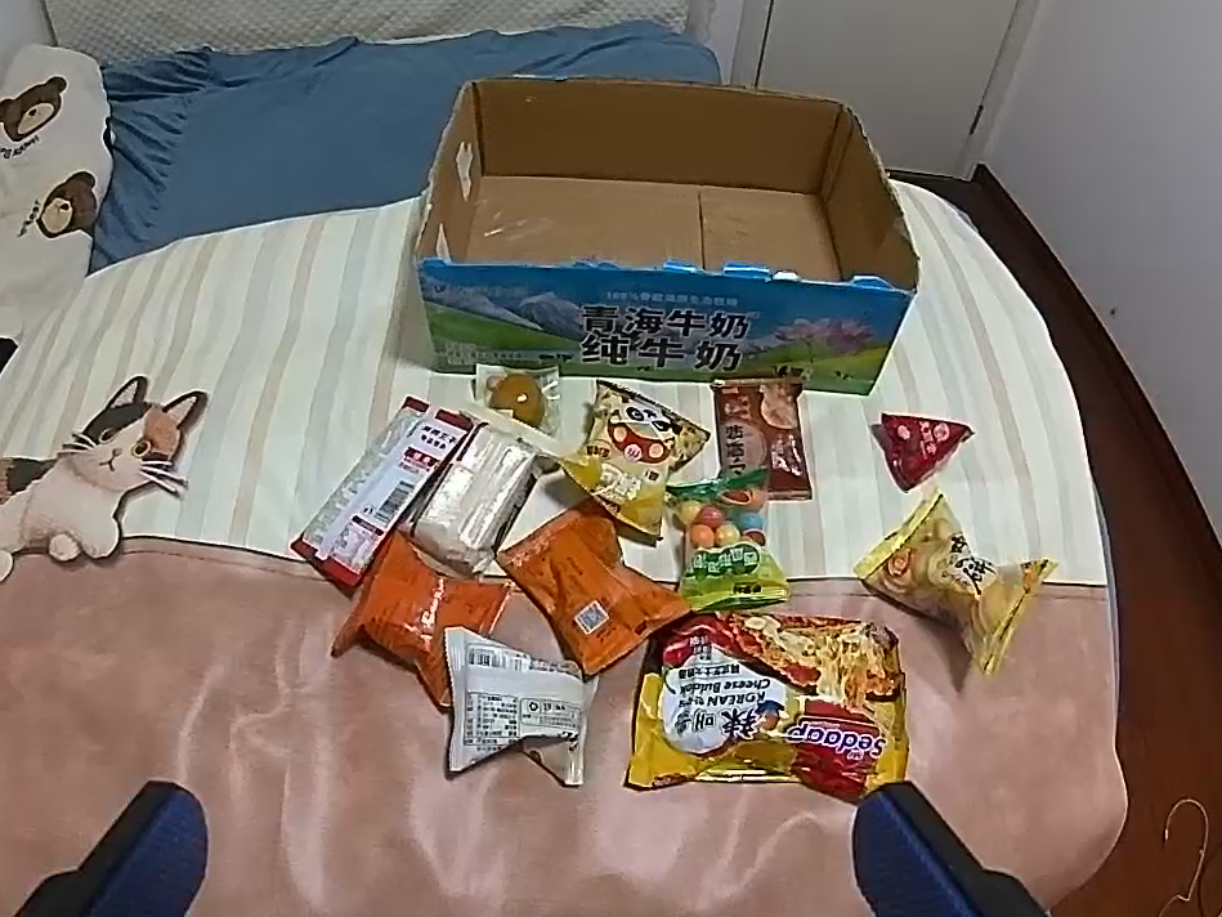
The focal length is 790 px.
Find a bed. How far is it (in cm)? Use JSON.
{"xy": [312, 841], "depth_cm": 41.1}
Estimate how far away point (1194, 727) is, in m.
1.133
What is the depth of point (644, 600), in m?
0.456
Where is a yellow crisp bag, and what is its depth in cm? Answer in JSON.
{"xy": [957, 575], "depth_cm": 41.6}
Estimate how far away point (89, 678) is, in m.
0.433
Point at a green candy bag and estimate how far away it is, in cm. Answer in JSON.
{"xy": [725, 545], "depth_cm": 47.4}
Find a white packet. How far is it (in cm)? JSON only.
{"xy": [511, 711], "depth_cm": 42.1}
